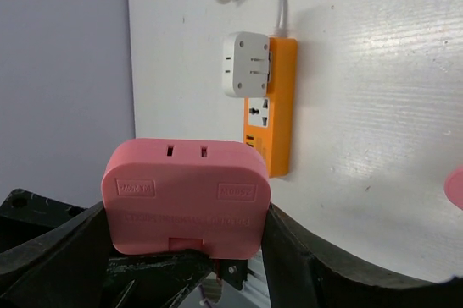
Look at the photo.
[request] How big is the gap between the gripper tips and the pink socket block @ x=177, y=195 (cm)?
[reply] 2.3
